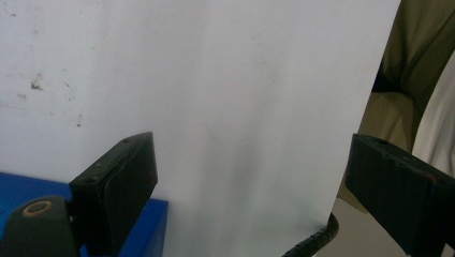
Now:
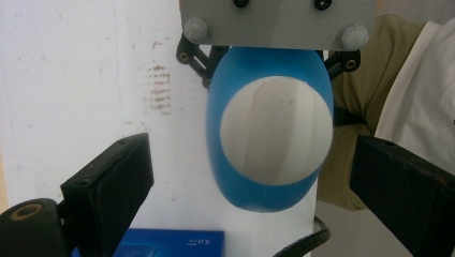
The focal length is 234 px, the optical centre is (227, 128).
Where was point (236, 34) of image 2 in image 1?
moved
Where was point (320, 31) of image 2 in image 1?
moved
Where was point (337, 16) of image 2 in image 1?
moved
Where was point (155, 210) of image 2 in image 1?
[38, 140]
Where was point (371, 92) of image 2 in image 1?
[437, 33]
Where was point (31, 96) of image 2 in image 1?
out of view
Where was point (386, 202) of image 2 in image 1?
on the gripper
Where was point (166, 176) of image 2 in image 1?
[71, 73]
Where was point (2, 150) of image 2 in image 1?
out of view
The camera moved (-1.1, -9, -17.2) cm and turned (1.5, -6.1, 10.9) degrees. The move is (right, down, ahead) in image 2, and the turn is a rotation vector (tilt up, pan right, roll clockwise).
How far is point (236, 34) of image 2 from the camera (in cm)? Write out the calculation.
Same point in image 1: it moved, so can't triangulate
Estimated depth: about 9.8 cm
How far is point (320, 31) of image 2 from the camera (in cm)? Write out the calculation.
Same point in image 1: it moved, so can't triangulate
Estimated depth: about 9.5 cm
